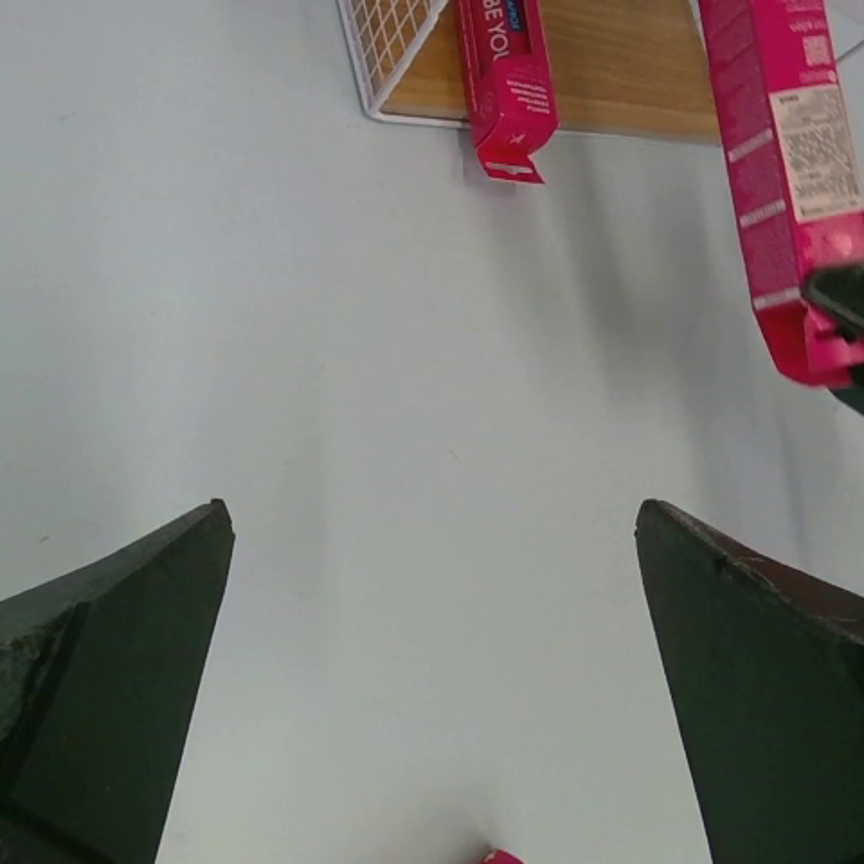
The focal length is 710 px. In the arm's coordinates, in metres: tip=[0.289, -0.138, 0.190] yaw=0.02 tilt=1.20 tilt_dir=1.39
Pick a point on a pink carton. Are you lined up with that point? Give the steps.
Pink carton: at (796, 188)
Going straight down, the gripper lands at: (244, 580)
Gap right in the picture ≈ 0.182 m
Gap up in the picture ≈ 0.155 m
Picture right, in the arm's axes = (cos(yaw), sin(yaw)) = (cos(0.02), sin(0.02)) = (1.000, 0.020)
Picture up, in the arm's axes = (-sin(yaw), cos(yaw)) = (-0.020, 1.000)
Move = gap right × picture right + gap up × picture up = 0.182 × (1.000, 0.020) + 0.155 × (-0.020, 1.000) = (0.179, 0.159) m
New position = tip + move = (0.289, -0.138) + (0.179, 0.159) = (0.468, 0.021) m
Length of the move = √(0.179² + 0.159²) = 0.239 m
Lined up (within 0.02 m)? 0.239 ≥ 0.02, so no
